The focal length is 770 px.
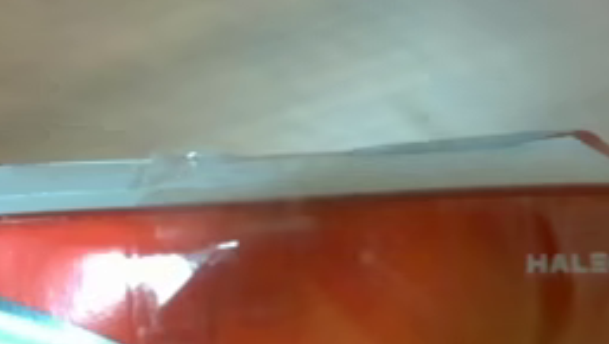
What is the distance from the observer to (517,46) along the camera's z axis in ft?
0.913

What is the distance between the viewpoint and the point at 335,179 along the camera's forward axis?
2.62 inches

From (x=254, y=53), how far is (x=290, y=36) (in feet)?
0.048

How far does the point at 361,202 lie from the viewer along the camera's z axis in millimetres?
61

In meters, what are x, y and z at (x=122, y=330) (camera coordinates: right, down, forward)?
(-0.015, 0.013, 0.060)

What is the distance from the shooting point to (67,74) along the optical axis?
0.996 feet

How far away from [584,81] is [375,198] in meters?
0.234

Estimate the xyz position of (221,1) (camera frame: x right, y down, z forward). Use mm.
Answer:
(-31, -63, 296)

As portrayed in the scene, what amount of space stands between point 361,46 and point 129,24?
0.294 ft

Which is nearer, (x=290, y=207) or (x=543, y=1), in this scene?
(x=290, y=207)

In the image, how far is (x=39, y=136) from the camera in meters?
0.304

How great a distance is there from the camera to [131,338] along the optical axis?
60mm

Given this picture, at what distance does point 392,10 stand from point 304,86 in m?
0.041

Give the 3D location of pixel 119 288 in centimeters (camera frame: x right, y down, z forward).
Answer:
(-1.5, 0.9, 6.0)

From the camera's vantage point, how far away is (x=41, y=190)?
70 millimetres

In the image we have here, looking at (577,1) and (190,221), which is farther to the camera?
(577,1)

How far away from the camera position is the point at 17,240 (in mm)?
60

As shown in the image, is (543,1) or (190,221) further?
(543,1)

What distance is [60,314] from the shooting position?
0.060 meters

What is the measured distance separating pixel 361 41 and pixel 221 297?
0.235 metres
